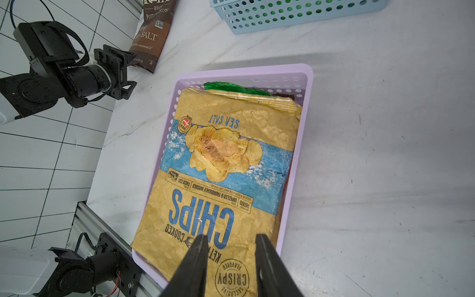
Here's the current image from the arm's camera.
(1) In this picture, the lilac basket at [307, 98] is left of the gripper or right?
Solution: Right, I think.
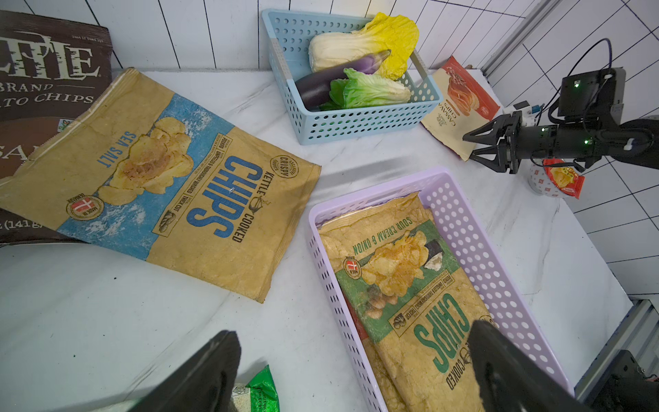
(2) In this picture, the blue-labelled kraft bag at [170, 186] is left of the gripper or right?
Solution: Left, I think.
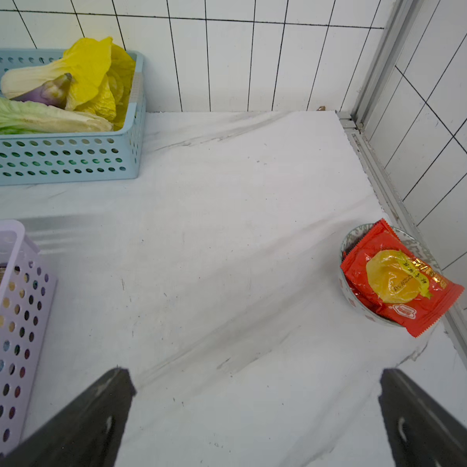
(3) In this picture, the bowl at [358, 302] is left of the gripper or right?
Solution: Right, I think.
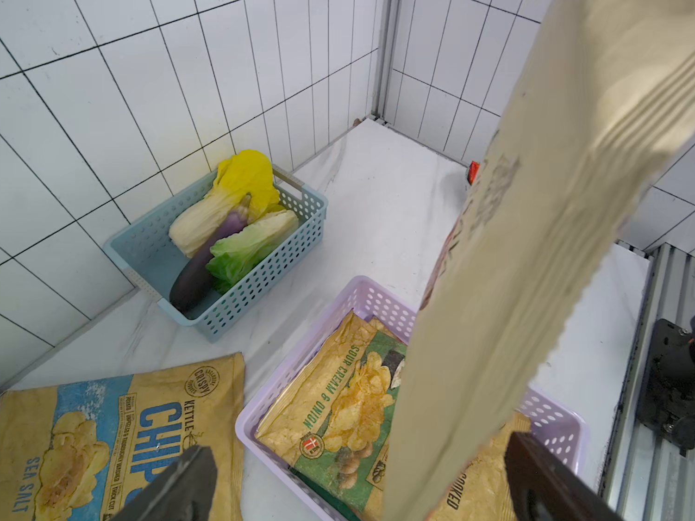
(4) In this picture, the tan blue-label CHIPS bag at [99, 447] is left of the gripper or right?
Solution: Left, I think.
